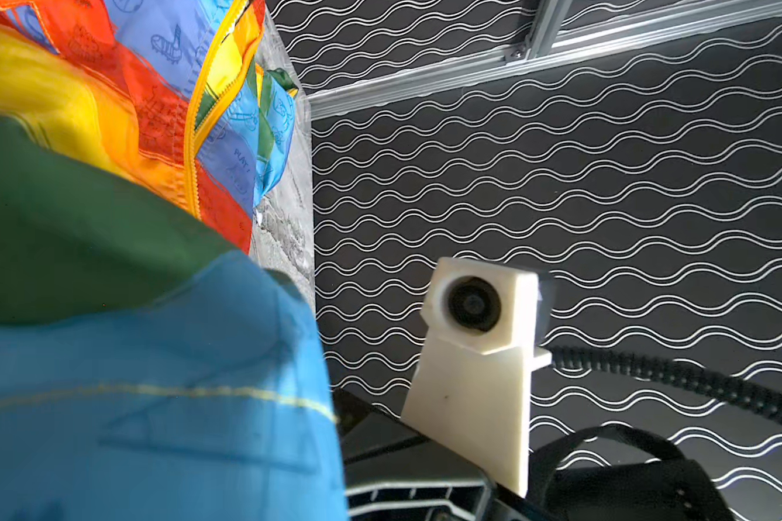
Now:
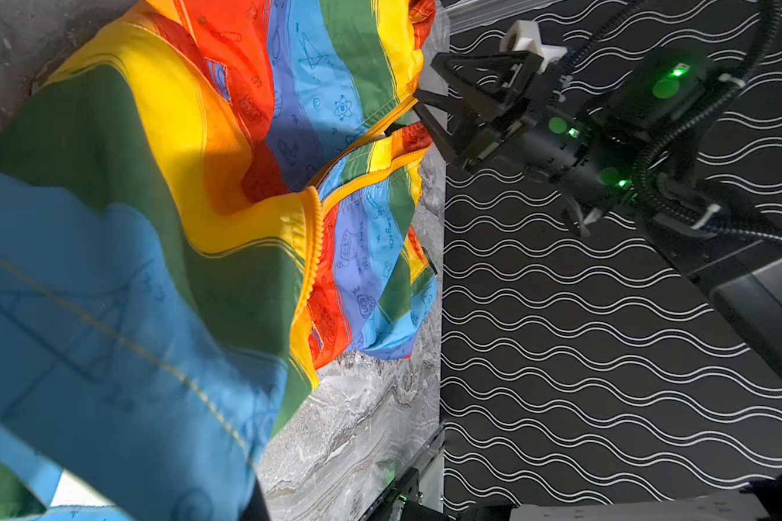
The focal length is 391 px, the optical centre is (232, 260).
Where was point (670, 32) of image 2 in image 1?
[472, 133]
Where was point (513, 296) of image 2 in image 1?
[380, 358]
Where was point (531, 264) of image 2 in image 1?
[393, 327]
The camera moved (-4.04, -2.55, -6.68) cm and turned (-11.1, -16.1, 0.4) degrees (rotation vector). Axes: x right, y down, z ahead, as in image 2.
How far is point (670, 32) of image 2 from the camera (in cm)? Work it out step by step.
In image 1: (472, 133)
Lens distortion: small, but non-square pixels can throw off triangulation
Depth ≈ 57.9 cm
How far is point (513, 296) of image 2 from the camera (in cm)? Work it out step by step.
In image 1: (380, 358)
Lens distortion: small
Without the rotation = (380, 358) rotated by (11.1, 16.1, -0.4) degrees = (518, 288)
Shift in y = 288 − 296 = -8 px, too small to triangulate
Depth ≈ 67.9 cm
